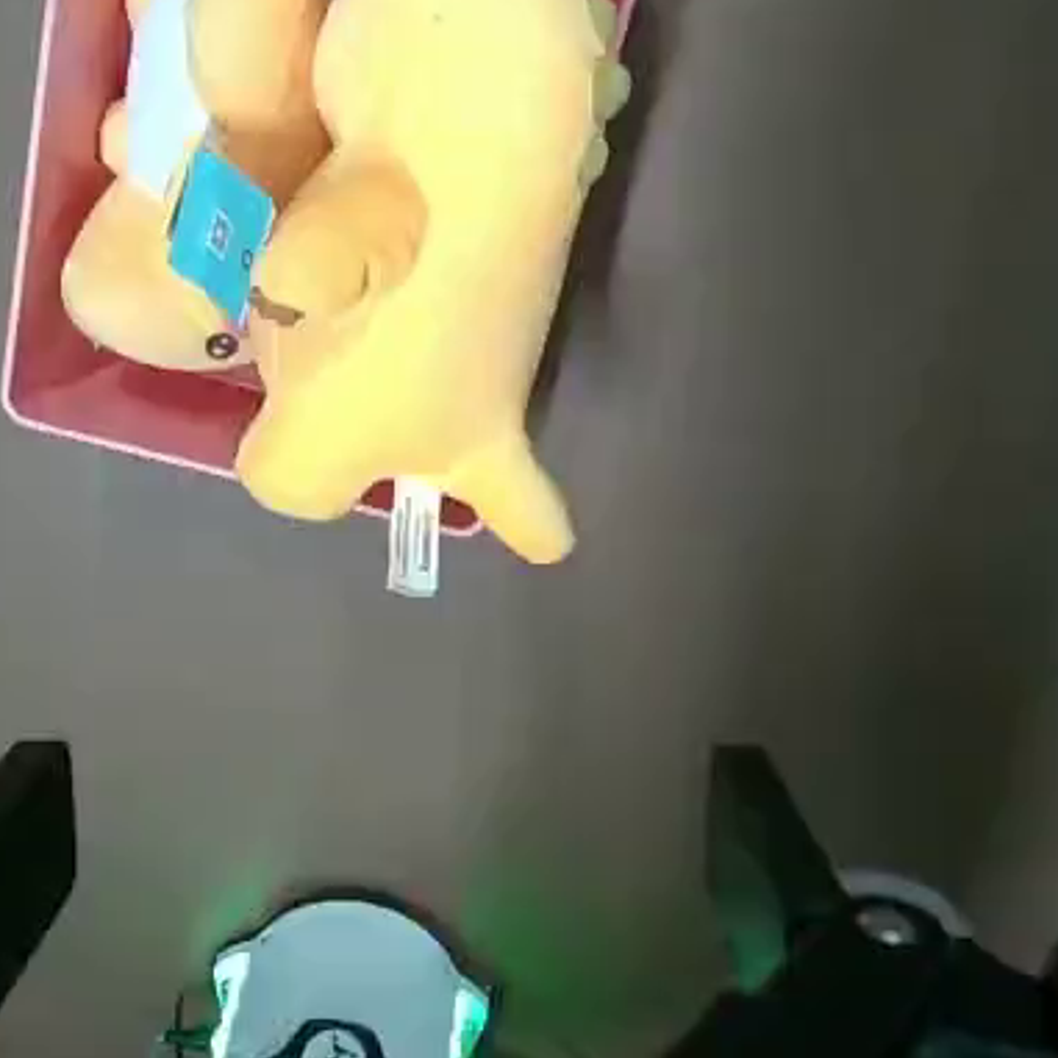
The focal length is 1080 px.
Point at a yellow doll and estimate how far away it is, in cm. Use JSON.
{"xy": [470, 84], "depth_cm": 39.2}
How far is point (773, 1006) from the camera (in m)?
0.08
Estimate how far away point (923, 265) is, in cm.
56.2
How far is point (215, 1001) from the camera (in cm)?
74.9
